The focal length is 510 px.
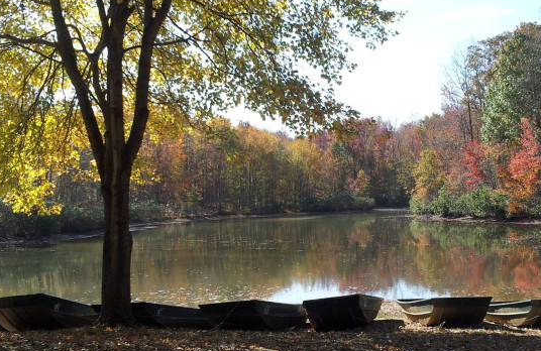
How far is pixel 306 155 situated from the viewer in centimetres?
7170

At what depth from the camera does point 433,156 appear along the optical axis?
49.6 meters

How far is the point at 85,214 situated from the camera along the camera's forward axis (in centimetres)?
3910

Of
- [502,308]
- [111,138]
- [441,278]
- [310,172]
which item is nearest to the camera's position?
[111,138]

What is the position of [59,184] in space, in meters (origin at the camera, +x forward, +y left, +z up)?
(44.70, 18.18, -0.74)

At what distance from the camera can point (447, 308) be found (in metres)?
9.30

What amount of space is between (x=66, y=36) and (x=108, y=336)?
4979 millimetres

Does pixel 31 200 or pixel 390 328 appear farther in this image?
pixel 31 200

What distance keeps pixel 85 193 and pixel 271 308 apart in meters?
44.1

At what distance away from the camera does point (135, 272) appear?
66.7 feet

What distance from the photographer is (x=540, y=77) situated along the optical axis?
1464 inches

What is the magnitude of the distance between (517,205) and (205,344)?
35814 millimetres

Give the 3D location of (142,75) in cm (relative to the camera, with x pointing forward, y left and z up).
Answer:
(883, 218, 171)

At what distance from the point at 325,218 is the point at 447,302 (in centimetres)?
4597

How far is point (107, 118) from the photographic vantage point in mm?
8901

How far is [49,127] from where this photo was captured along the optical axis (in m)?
11.1

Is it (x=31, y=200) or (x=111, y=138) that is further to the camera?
(x=31, y=200)

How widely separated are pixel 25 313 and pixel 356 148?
71407mm

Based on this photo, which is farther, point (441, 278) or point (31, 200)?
point (441, 278)

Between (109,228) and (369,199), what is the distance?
65.2 m

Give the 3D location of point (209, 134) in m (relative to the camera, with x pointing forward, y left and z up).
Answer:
(9.96, 1.18, 0.79)

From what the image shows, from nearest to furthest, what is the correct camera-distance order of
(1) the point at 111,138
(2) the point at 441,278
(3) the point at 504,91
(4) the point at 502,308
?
(1) the point at 111,138 < (4) the point at 502,308 < (2) the point at 441,278 < (3) the point at 504,91

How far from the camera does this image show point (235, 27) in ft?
30.2
